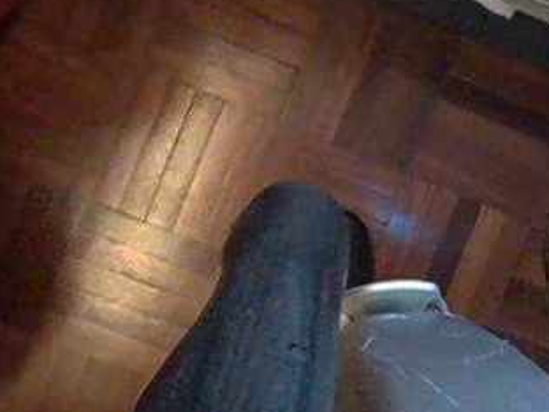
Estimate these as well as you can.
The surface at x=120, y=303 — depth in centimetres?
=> 66.9 cm
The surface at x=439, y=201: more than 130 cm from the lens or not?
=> No
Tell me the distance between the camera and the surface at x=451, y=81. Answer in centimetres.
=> 63.3 cm
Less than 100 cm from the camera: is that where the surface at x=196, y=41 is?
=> Yes
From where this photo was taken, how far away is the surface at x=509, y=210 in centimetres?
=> 63.9 cm
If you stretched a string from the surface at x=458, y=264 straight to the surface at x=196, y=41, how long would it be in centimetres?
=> 31.3 cm
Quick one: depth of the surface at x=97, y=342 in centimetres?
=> 67.2 cm
